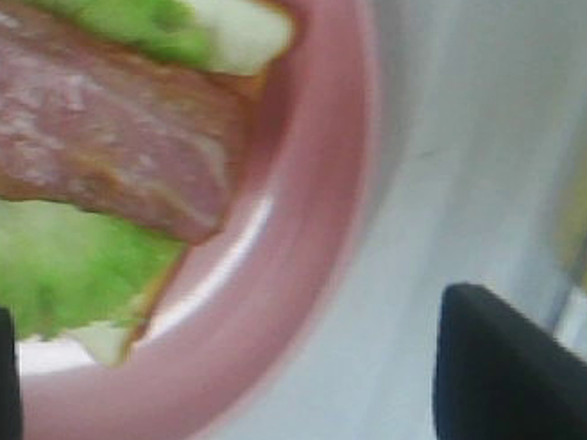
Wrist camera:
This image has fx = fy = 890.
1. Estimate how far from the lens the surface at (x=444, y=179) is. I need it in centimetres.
Somewhere near 26.4 cm.
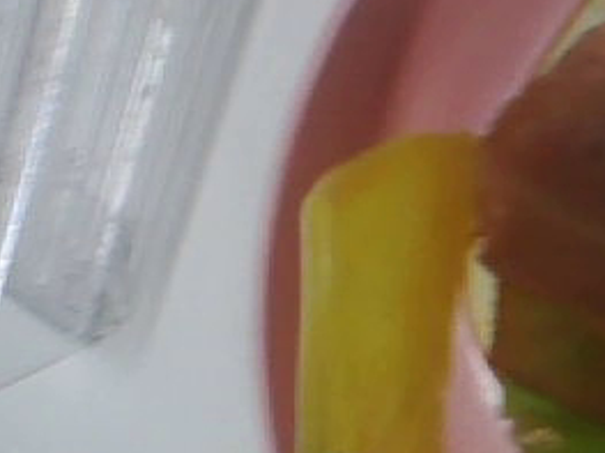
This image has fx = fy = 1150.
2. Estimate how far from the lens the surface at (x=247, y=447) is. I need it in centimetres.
Somewhere near 25.6 cm.
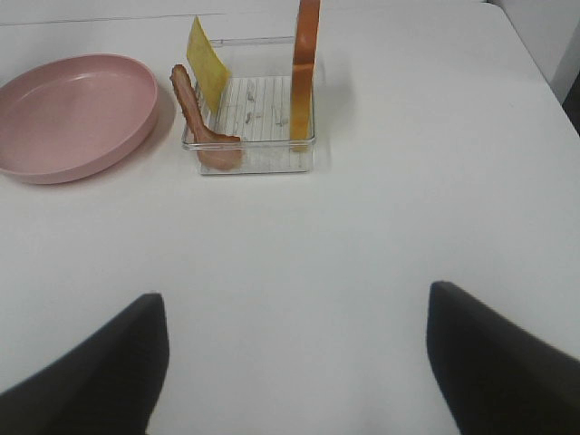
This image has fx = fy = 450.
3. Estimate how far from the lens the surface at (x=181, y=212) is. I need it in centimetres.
Somewhere near 45.2 cm.
